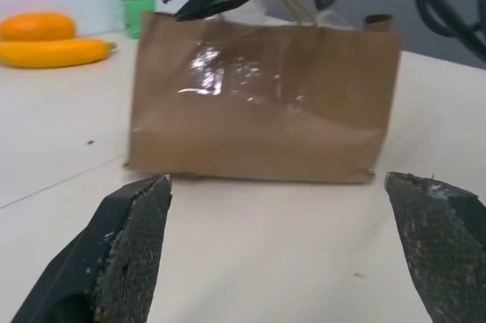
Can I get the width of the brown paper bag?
11.9 centimeters

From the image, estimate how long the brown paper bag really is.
19.6 centimeters

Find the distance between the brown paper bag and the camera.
27.0 centimeters

